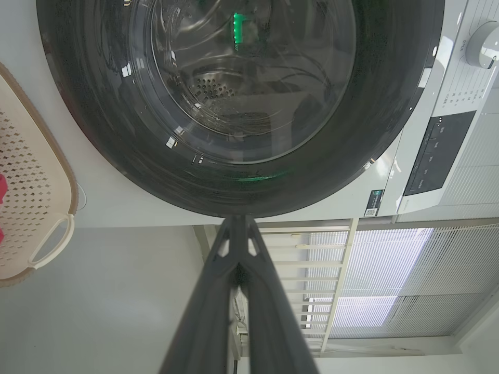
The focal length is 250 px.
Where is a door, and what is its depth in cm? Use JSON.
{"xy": [373, 104], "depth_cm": 33.7}
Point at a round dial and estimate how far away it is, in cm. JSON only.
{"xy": [488, 44], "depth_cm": 31.0}
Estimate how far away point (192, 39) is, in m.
0.360
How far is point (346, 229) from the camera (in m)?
1.780
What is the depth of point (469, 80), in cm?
34.9
